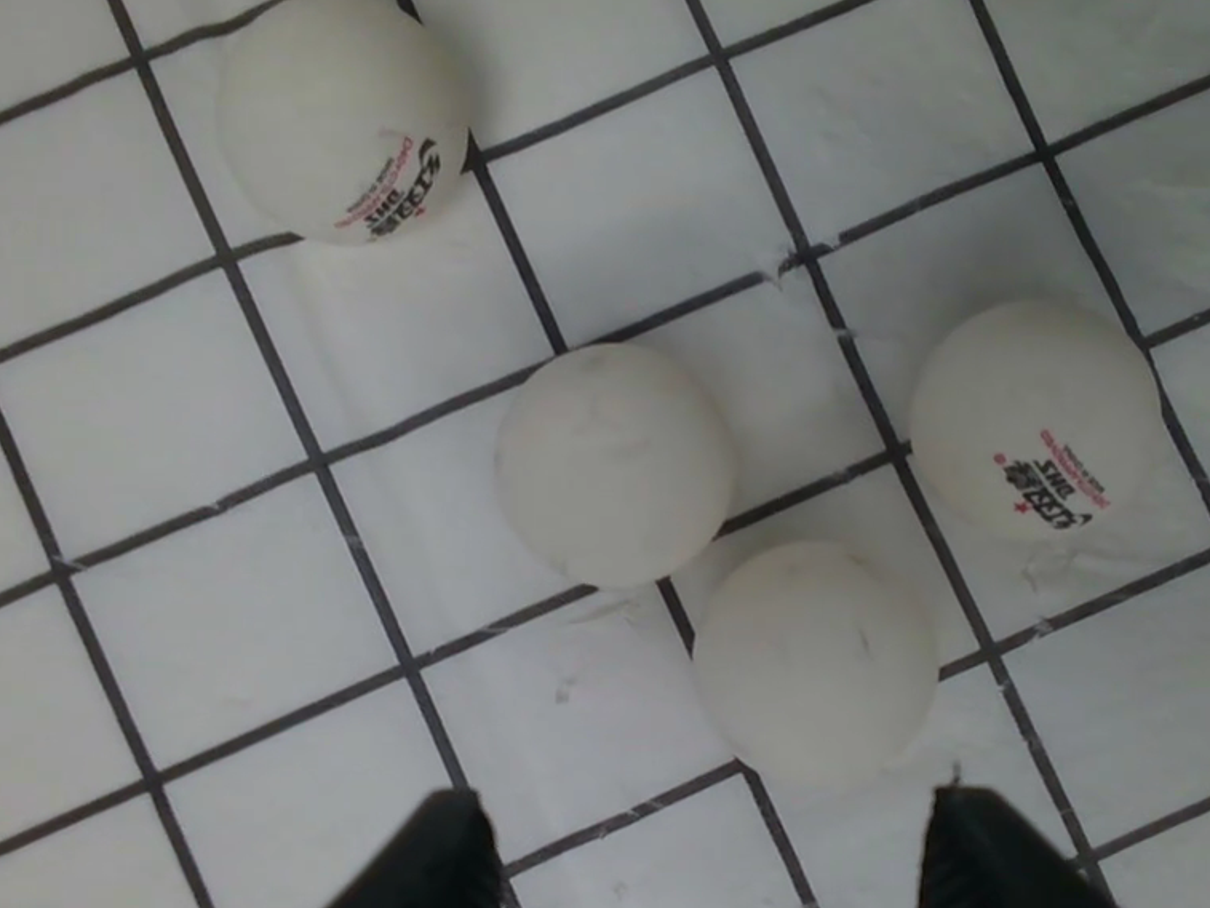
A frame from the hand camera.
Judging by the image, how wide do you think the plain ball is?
~37 mm
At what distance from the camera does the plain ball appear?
~221 mm
